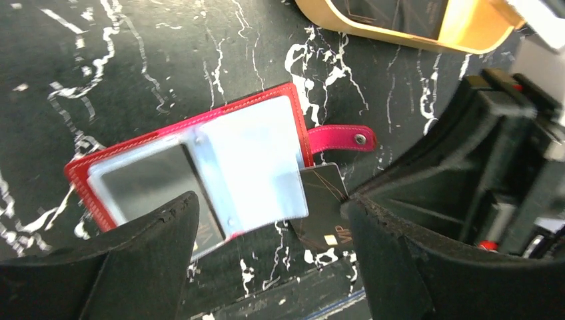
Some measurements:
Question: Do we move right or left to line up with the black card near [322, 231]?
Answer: right

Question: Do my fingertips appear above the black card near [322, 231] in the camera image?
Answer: yes

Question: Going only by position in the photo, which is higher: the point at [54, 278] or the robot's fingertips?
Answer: the robot's fingertips

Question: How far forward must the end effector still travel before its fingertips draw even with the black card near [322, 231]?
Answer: 2.8 cm

